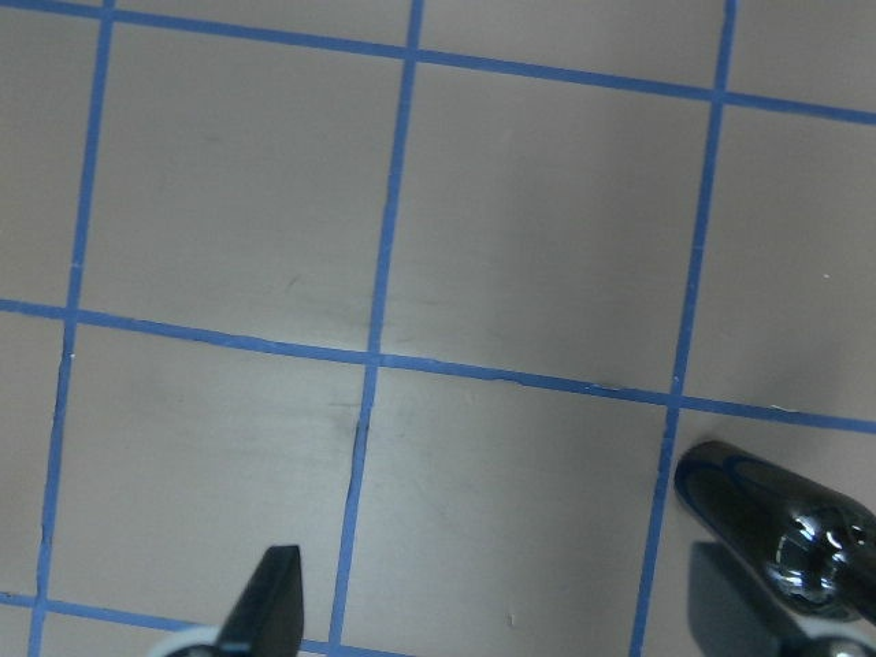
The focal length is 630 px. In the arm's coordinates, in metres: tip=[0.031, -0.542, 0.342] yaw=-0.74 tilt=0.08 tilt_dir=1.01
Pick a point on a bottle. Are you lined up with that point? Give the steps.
Bottle: pixel (804, 537)
Spot straight below the gripper: (464, 391)
Error right in the image ~ 0.182 m
Error up in the image ~ -0.061 m
Image right, in the arm's axes = (cos(yaw), sin(yaw)) = (cos(-0.74), sin(-0.74)) = (0.738, -0.674)
Image up, in the arm's axes = (-sin(yaw), cos(yaw)) = (0.674, 0.738)
Move = error right * image right + error up * image up = 0.182 * (0.738, -0.674) + (-0.061) * (0.674, 0.738) = (0.093, -0.168) m
Goal = tip + move = (0.031, -0.542) + (0.093, -0.168) = (0.124, -0.710) m
Distance to move = sqrt(0.093**2 + (-0.168)**2) = 0.192 m
Lined up (within 0.02 m)? 0.192 >= 0.02, so no
